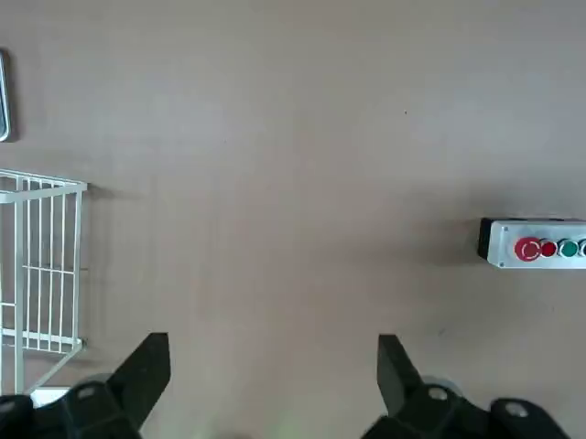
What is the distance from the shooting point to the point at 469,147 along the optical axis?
0.58 m

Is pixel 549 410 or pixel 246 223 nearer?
pixel 246 223

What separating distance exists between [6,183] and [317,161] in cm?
52.5

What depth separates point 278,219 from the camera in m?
0.61

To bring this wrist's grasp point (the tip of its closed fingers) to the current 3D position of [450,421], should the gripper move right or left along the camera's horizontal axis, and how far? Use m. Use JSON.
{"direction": "right", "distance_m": 0.046}

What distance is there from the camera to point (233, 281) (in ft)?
2.07

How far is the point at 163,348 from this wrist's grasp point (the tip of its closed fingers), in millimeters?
47

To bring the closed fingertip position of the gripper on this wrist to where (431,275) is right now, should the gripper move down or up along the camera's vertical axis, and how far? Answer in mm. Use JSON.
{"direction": "down", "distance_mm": 40}

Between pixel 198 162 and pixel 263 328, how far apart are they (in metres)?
0.32

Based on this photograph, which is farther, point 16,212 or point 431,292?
point 431,292

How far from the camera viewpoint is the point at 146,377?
118 millimetres

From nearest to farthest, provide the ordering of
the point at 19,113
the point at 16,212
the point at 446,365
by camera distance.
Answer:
the point at 16,212, the point at 19,113, the point at 446,365

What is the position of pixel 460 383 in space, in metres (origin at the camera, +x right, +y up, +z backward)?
(0.314, -0.303, -0.669)

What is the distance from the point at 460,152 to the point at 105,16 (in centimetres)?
60.5

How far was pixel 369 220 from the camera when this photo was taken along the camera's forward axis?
23.98 inches

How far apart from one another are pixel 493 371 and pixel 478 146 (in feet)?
1.38

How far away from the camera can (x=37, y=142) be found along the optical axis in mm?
585

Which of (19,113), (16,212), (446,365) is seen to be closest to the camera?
(16,212)

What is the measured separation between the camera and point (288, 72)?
1.846 feet

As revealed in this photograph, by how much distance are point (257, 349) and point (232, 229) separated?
0.23m

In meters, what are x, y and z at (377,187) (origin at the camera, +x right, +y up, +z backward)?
(0.140, 0.063, -0.598)

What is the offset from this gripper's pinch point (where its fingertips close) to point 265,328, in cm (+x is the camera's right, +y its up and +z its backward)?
(-4.6, -14.0, -49.2)

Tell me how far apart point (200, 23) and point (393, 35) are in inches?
11.89

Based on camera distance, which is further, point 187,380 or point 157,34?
point 187,380

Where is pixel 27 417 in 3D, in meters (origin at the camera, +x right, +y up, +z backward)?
(-0.070, -0.051, -0.093)

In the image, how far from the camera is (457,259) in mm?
622

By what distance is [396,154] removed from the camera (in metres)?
0.59
